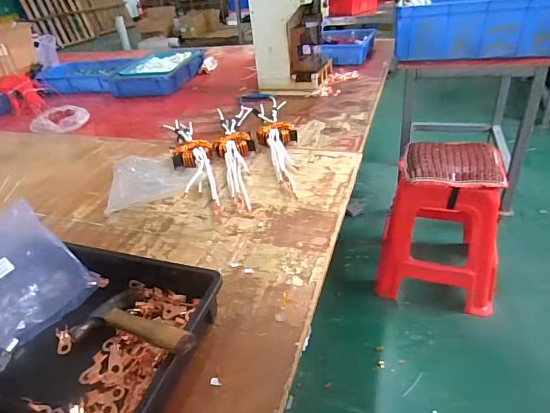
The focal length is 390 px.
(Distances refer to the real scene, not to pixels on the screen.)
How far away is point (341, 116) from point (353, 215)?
31.92 inches

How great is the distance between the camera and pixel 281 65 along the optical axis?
4.075 ft

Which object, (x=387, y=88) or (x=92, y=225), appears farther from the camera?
(x=387, y=88)

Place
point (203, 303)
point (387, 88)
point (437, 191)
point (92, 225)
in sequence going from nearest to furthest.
point (203, 303), point (92, 225), point (437, 191), point (387, 88)

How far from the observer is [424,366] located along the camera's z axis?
1.199 meters

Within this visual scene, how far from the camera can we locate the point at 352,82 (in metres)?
1.293

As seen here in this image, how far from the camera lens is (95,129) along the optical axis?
1172mm

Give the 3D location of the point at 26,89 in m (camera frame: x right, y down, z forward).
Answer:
(-0.866, -0.407, 1.317)

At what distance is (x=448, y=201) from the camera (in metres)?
1.220

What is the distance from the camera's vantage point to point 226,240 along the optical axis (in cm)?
67.2

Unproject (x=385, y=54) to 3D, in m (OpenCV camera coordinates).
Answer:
(0.420, -0.581, 1.535)

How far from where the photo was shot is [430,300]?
1376 mm

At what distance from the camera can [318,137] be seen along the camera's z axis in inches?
38.41

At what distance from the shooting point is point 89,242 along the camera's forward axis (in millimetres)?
686

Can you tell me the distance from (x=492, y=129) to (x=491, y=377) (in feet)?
3.827

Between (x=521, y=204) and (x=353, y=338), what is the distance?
3.376 ft

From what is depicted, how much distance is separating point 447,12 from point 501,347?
43.66 inches

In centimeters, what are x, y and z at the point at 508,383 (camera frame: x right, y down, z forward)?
(68.1, 51.5, 120.0)

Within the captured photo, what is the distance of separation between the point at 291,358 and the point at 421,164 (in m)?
0.948

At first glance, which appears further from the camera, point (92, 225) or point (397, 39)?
point (397, 39)

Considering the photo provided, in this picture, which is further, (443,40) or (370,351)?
(443,40)

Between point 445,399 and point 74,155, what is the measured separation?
119.9 centimetres

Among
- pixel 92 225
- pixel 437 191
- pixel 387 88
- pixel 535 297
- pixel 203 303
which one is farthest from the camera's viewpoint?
pixel 387 88
